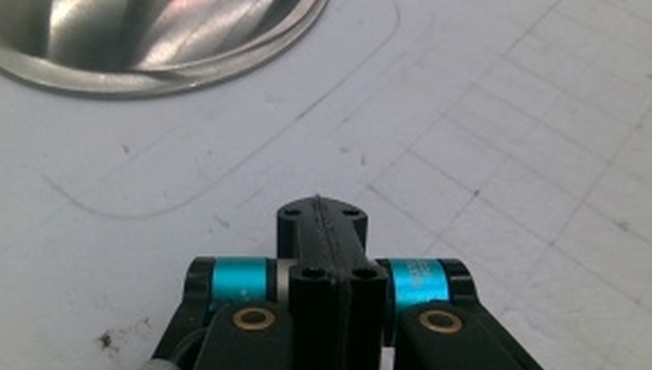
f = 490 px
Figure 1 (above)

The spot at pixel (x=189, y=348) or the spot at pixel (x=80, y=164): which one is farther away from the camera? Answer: The spot at pixel (x=80, y=164).
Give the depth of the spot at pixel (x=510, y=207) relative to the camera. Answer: 14.7 centimeters.
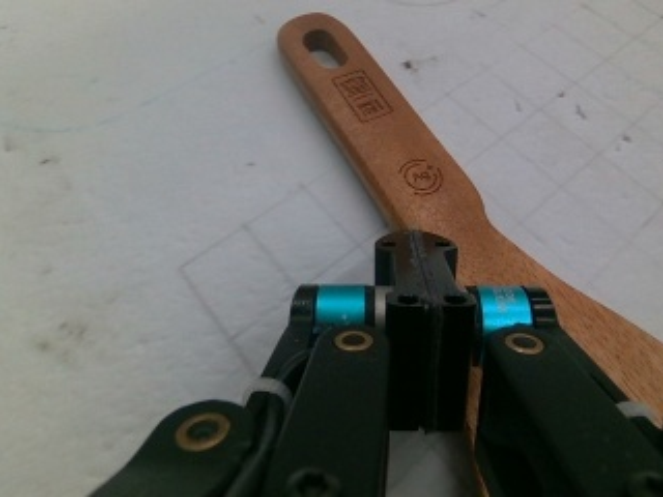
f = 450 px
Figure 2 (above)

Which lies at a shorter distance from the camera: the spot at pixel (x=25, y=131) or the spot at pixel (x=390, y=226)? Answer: The spot at pixel (x=390, y=226).
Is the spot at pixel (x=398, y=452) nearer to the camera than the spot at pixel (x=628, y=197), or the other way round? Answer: The spot at pixel (x=398, y=452).
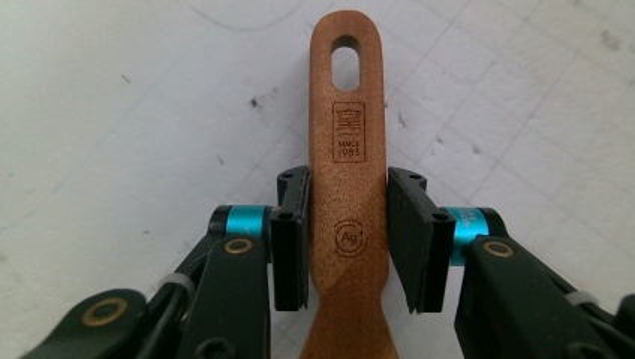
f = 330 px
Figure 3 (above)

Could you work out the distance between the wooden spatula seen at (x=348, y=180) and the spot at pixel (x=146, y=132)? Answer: 9.2 centimeters.
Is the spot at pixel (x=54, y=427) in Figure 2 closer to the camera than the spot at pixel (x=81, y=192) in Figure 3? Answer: Yes.
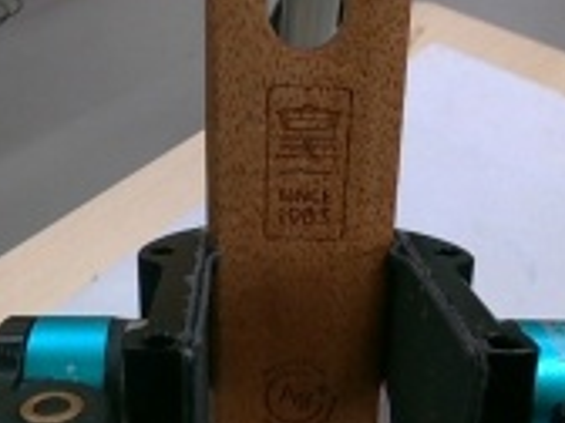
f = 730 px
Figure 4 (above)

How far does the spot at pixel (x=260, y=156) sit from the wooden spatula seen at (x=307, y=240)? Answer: 1.2 centimeters.
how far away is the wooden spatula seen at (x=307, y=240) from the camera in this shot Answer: 9.2 centimeters.
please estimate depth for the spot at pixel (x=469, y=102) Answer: 61.7 centimeters.
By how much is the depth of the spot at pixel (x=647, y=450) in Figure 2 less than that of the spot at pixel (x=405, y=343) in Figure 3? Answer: 6.8 centimeters.
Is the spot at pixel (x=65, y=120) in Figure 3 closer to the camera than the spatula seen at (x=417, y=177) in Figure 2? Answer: No.
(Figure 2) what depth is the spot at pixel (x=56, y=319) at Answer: 11.3 centimeters.
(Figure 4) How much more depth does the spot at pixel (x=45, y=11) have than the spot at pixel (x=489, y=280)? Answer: 155.5 centimeters.
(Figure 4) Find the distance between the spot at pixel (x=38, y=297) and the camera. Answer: 43.0 centimeters.
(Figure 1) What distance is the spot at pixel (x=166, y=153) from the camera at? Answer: 14.5 centimeters.
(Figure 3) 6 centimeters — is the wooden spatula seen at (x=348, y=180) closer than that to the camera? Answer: No.
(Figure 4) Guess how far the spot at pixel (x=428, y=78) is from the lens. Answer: 64.1 centimeters.
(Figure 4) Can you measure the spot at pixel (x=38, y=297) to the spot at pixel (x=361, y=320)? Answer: 37.2 centimeters.
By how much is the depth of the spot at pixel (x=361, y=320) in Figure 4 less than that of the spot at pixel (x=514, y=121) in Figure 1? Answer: 7.4 centimeters.
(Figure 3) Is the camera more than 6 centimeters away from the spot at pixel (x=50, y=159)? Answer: Yes.
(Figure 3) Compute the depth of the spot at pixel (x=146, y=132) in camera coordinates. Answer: 13.2 centimeters.
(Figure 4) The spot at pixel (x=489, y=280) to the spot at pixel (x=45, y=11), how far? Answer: 184.4 centimeters.
